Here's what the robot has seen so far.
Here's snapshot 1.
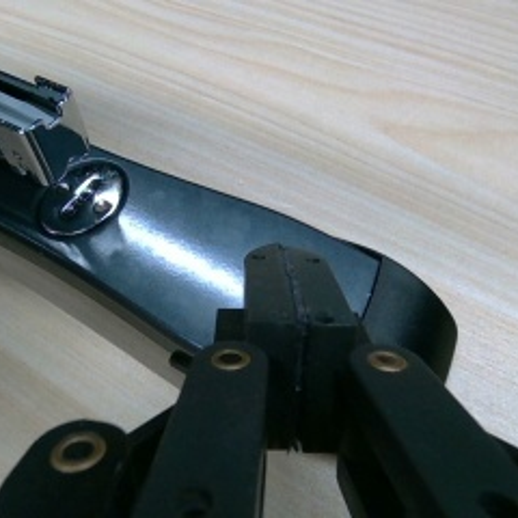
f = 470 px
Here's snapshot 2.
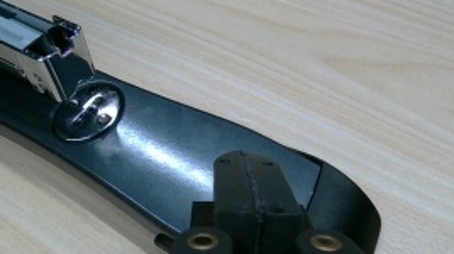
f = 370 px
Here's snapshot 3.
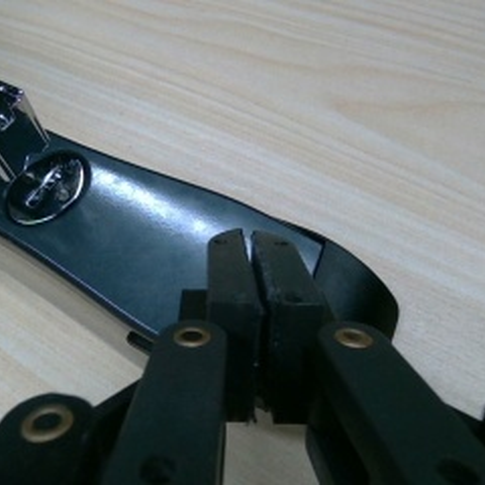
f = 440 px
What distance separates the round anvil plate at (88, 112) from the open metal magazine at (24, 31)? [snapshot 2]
3.3 cm
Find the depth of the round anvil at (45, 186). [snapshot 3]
13.2 cm
